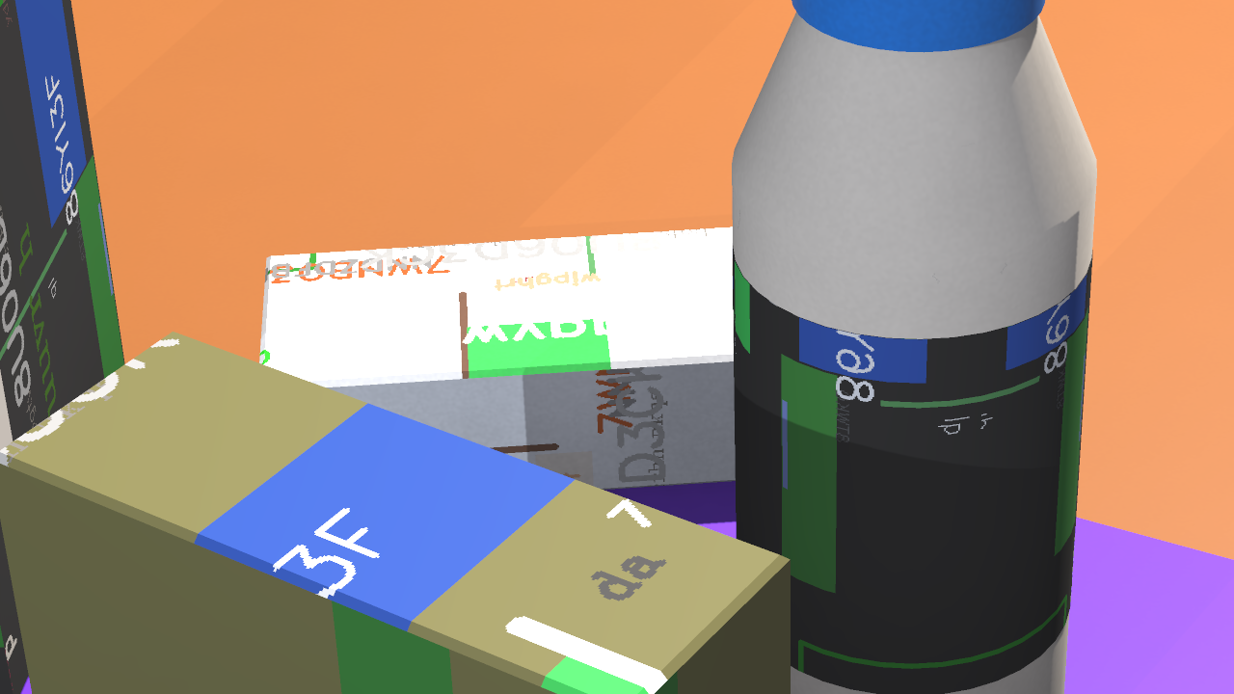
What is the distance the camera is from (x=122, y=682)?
327mm

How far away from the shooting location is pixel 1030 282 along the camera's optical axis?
1.133 ft

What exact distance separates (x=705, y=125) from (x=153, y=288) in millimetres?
108

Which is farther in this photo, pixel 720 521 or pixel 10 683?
pixel 720 521

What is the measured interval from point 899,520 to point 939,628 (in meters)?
0.018

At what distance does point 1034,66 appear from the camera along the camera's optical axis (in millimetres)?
341

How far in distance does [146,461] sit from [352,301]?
128mm

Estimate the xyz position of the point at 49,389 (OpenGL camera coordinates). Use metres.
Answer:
(-0.080, -0.006, -0.412)

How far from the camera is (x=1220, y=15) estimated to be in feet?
1.863

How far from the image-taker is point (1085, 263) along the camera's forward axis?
0.355 m

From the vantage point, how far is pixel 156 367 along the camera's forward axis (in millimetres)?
335

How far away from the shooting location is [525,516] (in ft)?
1.010

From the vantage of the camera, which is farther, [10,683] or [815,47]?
[10,683]

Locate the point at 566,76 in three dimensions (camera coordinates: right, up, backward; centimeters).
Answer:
(-1.0, 5.1, -55.6)

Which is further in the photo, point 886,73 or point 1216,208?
point 1216,208

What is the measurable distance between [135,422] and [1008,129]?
0.106m

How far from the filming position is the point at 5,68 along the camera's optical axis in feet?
1.275
